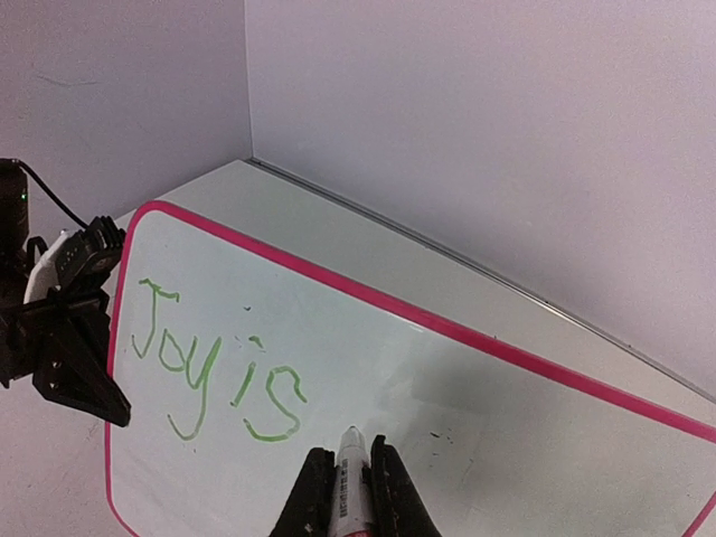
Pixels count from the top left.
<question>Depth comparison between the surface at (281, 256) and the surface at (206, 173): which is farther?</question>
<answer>surface at (206, 173)</answer>
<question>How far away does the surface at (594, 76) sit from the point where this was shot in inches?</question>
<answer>13.7</answer>
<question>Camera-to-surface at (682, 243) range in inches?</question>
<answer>14.2</answer>
